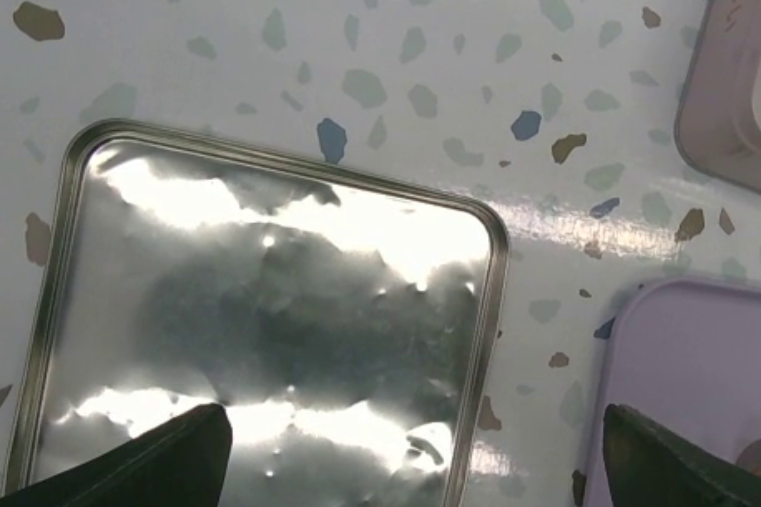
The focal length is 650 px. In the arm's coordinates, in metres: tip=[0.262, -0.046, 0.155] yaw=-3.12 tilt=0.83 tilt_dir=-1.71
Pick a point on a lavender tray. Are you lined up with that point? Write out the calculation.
Lavender tray: at (731, 363)
Spot straight below the gripper: (370, 354)
Offset right in the image ≈ 0.180 m
Offset up in the image ≈ -0.007 m
Image right, in the arm's axes = (cos(yaw), sin(yaw)) = (cos(-3.12), sin(-3.12)) = (-1.000, -0.022)
Image up, in the arm's axes = (-sin(yaw), cos(yaw)) = (0.022, -1.000)
Move = offset right * image right + offset up * image up = 0.180 * (-1.000, -0.022) + (-0.007) * (0.022, -1.000) = (-0.180, 0.003) m
Target = tip + move = (0.262, -0.046) + (-0.180, 0.003) = (0.082, -0.043) m
Distance to move = sqrt((-0.180)^2 + 0.003^2) = 0.180 m
Lined up (within 0.02 m)? 0.180 >= 0.02, so no
